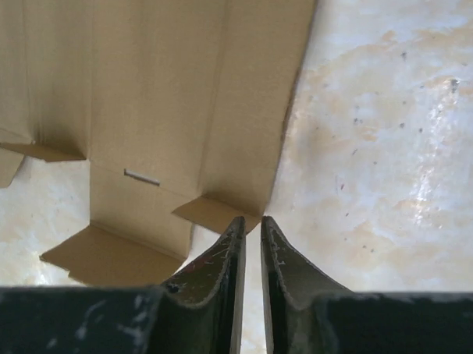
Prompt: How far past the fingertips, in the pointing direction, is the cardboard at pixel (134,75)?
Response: 4.4 in

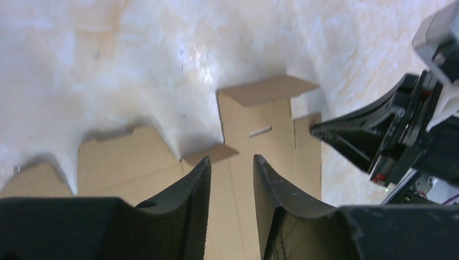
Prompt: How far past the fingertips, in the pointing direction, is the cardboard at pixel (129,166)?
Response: 1.1 in

